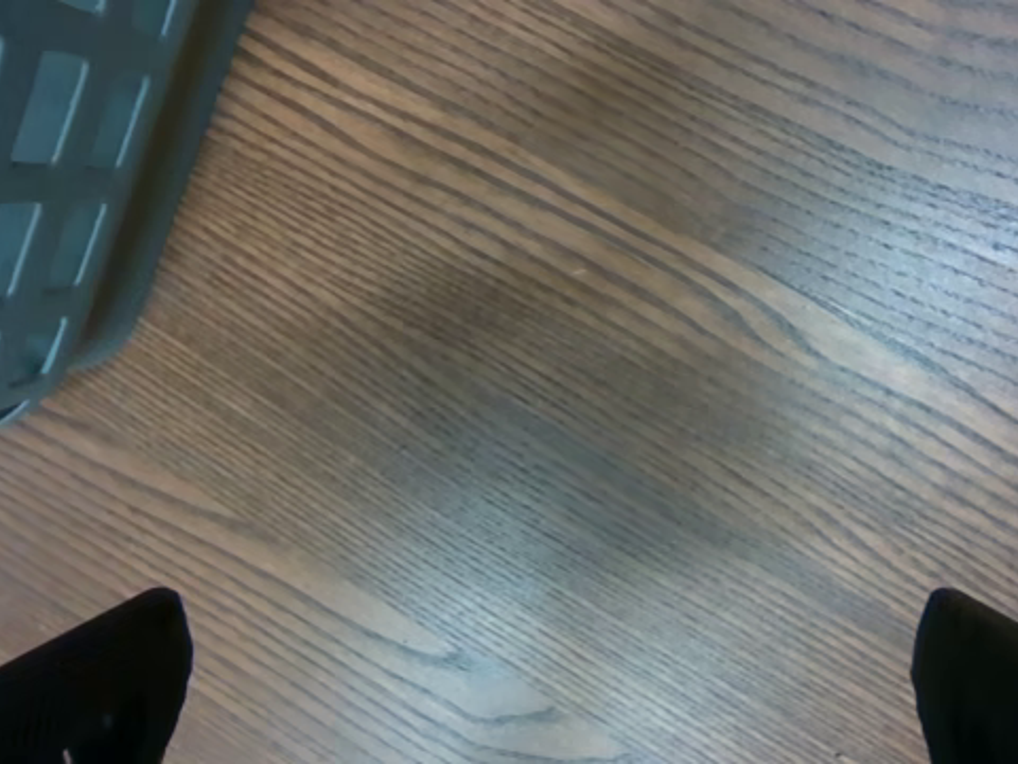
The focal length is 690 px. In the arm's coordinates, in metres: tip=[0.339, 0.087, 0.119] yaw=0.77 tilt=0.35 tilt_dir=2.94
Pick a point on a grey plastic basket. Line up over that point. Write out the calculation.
Grey plastic basket: pixel (26, 92)
Going straight down, the gripper lands at: (620, 423)
Error right in the picture ≈ -0.127 m
Error up in the picture ≈ 0.086 m
Picture right, in the arm's axes = (cos(yaw), sin(yaw)) = (cos(0.77), sin(0.77)) = (0.718, 0.696)
Picture up, in the arm's axes = (-sin(yaw), cos(yaw)) = (-0.696, 0.718)
Move = error right * picture right + error up * picture up = -0.127 * (0.718, 0.696) + 0.086 * (-0.696, 0.718) = (-0.151, -0.027) m
Goal = tip + move = (0.339, 0.087) + (-0.151, -0.027) = (0.188, 0.060) m
Distance to move = sqrt((-0.151)^2 + (-0.027)^2) = 0.153 m
Lined up already (within 0.02 m)? 0.153 >= 0.02, so no
